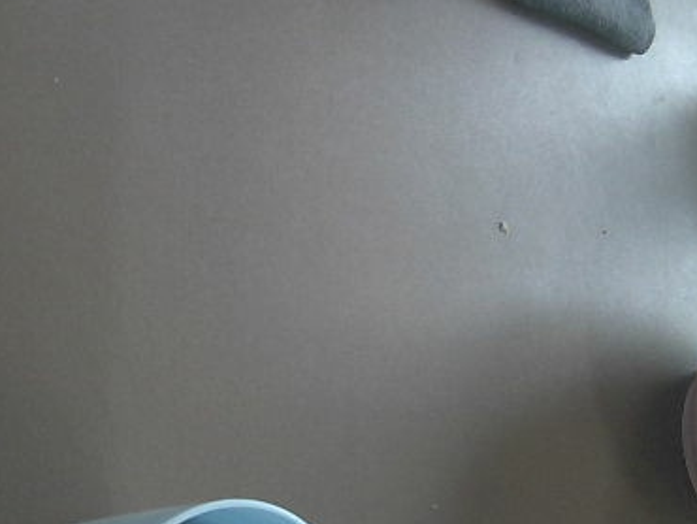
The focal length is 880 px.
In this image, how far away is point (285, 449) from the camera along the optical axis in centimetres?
30.8

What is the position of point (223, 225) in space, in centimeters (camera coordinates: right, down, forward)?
(-4.4, -1.3, 30.8)

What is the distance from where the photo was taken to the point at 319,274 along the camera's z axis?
1.097ft

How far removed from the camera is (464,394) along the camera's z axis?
377 millimetres

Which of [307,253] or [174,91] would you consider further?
[307,253]

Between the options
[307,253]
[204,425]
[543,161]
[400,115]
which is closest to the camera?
[204,425]

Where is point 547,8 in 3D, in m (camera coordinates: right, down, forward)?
(0.098, -0.126, 0.457)

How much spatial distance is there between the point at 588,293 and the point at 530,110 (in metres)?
0.095

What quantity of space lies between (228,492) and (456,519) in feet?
0.372

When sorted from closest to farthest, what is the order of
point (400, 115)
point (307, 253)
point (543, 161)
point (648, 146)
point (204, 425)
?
point (204, 425), point (307, 253), point (400, 115), point (543, 161), point (648, 146)

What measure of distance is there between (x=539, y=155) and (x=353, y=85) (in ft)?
0.404

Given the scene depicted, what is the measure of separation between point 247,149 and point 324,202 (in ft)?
0.128

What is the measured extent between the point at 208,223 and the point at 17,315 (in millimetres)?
77

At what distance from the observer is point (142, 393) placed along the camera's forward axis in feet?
0.900

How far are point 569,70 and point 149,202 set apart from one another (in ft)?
0.894

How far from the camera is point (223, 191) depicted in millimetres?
311

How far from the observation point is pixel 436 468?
1.172 feet

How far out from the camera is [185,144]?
0.304 meters

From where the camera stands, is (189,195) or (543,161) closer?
(189,195)

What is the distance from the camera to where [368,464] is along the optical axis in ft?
1.091

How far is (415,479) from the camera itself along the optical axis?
0.348 metres

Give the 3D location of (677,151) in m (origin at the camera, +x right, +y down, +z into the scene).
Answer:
(0.191, -0.064, 0.538)
